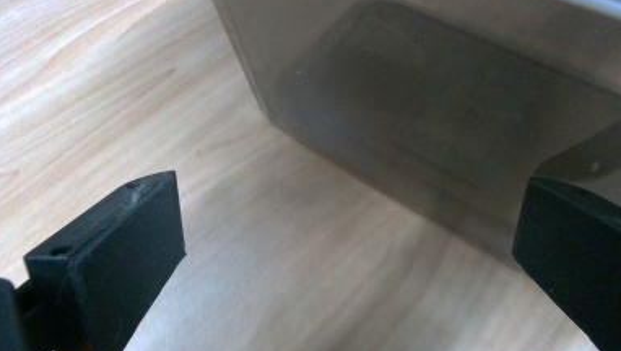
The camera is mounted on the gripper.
distance camera to the point at (51, 169) - 0.172 meters
nearer of the point at (298, 132) and the point at (23, 8) - the point at (298, 132)
camera-nearest of the point at (392, 290) and the point at (171, 155) - the point at (392, 290)
distance from the point at (10, 197) to the point at (298, 132) - 0.138 meters
